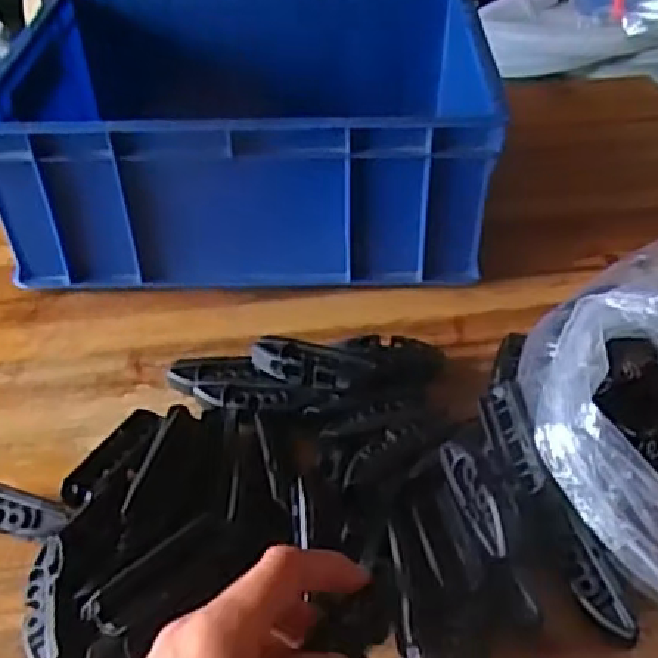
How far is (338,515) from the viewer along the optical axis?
0.402 metres

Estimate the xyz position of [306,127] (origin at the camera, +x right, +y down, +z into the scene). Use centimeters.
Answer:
(-1.4, -12.1, 50.5)

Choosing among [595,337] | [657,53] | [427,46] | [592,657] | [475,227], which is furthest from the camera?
[657,53]

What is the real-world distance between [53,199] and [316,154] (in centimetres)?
17.3

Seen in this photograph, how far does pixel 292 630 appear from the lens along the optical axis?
0.329m

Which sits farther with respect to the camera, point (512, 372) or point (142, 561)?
point (512, 372)

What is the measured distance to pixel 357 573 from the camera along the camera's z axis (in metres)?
0.320

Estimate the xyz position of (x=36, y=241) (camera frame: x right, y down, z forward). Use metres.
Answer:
(-0.197, -0.059, 0.561)

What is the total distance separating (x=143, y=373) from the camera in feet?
1.710

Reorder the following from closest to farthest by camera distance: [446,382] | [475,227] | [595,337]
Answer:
[595,337], [446,382], [475,227]

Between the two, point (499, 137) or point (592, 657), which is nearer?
point (592, 657)

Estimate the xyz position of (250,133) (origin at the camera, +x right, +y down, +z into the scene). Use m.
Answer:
(-0.048, -0.118, 0.505)

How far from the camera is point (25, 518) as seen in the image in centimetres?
41.7

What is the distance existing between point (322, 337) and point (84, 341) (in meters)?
0.155

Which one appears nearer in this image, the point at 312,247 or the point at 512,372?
the point at 512,372

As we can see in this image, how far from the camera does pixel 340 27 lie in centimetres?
71.6

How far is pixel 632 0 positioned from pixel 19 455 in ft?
3.290

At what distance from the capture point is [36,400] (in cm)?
50.3

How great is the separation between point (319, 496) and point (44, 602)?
0.134 metres

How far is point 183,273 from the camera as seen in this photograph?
579 millimetres

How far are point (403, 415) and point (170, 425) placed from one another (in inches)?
5.04

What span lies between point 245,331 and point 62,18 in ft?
1.071

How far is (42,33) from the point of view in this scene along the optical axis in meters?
0.640
